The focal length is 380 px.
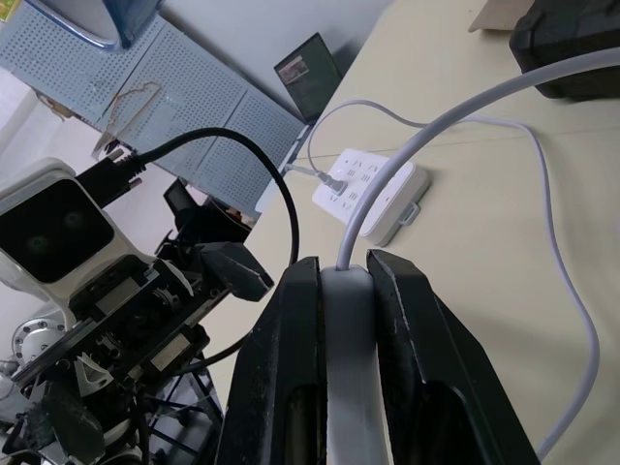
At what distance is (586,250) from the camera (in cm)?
22.3

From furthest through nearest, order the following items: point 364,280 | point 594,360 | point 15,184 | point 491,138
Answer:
point 491,138
point 594,360
point 15,184
point 364,280

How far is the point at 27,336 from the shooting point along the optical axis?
220 millimetres

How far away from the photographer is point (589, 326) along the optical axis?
0.201 metres

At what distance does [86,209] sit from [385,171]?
0.439 feet

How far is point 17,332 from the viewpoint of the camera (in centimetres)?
22.2

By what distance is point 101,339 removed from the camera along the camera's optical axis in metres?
0.170

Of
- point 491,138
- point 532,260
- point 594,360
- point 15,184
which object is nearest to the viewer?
point 15,184

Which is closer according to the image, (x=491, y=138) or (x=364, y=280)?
(x=364, y=280)

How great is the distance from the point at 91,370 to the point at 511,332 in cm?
23.0

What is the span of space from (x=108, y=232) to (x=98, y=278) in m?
0.022

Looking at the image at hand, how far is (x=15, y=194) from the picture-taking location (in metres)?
0.151

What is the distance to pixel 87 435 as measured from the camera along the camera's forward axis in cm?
13.8

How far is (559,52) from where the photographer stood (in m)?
0.251

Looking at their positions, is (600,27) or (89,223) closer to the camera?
(89,223)

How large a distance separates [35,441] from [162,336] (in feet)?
0.193

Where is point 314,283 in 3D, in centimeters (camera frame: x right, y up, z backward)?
(0.2, -1.0, -8.0)

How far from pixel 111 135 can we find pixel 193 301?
149.7 centimetres

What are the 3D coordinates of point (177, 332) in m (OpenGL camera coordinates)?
(-0.060, -0.047, -0.181)

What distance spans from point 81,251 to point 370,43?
2.449ft

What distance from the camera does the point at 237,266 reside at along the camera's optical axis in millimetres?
168

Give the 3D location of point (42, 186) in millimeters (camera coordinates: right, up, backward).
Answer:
(-106, 19, -154)

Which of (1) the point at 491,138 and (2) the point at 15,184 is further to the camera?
(1) the point at 491,138
